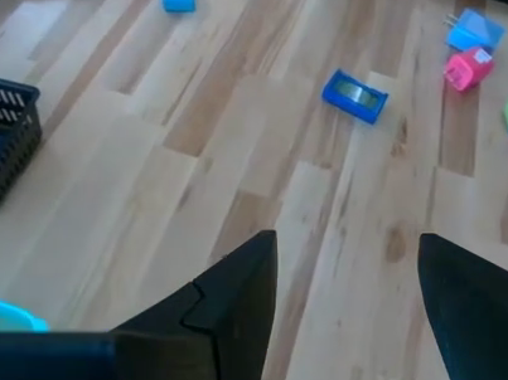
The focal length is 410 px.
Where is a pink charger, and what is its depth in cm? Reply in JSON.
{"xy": [468, 67], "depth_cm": 45.1}
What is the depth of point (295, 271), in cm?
34.9
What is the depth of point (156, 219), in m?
0.35
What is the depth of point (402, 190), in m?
0.40
